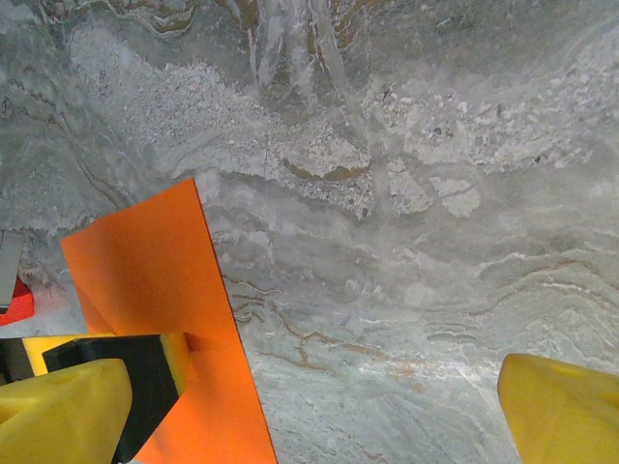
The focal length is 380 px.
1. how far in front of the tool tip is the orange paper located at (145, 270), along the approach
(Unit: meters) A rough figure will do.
About 0.14 m
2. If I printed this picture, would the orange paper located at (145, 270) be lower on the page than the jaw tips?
Nope
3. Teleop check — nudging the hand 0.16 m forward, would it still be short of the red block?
Yep
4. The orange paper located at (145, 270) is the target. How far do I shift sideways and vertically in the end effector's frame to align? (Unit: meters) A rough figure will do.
Left: 0.11 m, down: 0.06 m
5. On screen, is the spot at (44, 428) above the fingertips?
Nope
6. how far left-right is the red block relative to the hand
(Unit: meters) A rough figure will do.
Left: 0.29 m
